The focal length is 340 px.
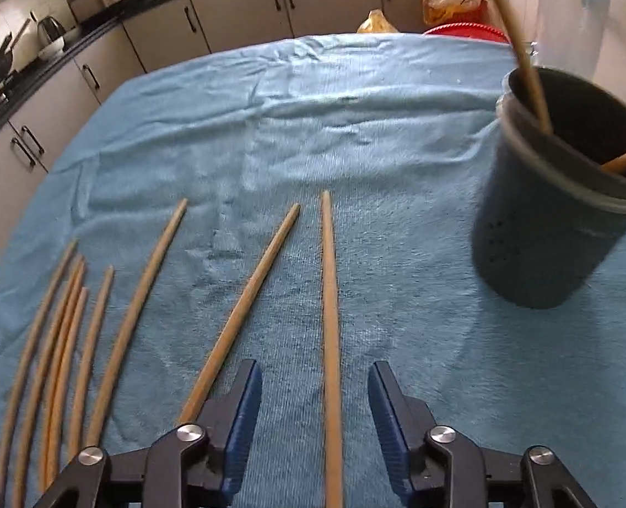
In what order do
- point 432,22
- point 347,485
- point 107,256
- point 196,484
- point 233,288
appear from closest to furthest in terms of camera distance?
1. point 196,484
2. point 347,485
3. point 233,288
4. point 107,256
5. point 432,22

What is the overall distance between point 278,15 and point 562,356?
4.650 ft

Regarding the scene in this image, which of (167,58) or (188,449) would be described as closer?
(188,449)

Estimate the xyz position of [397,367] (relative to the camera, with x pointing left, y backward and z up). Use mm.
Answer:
(-40, -150, -54)

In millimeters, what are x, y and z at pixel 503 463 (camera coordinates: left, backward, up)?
(-50, -65, -53)

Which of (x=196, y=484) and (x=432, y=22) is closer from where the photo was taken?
(x=196, y=484)

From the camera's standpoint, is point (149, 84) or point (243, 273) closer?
point (243, 273)

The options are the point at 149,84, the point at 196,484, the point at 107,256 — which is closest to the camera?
the point at 196,484

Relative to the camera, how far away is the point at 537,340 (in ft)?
0.47

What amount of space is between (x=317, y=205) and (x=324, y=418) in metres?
0.13

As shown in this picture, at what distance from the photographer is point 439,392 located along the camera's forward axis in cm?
14.0

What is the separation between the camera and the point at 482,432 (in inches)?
4.90

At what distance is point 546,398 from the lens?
0.13 metres

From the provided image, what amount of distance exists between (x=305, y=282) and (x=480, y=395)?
0.358ft

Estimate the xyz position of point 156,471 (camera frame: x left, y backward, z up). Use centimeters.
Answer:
(3.6, -5.8, -4.8)

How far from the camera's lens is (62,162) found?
0.34 metres

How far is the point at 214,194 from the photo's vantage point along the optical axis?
238 millimetres

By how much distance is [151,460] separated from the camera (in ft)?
0.20

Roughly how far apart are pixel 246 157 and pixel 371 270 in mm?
141

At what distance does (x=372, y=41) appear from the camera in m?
0.37

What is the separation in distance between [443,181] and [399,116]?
82mm

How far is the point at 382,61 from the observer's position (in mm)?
328

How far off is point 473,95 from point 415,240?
18.1cm
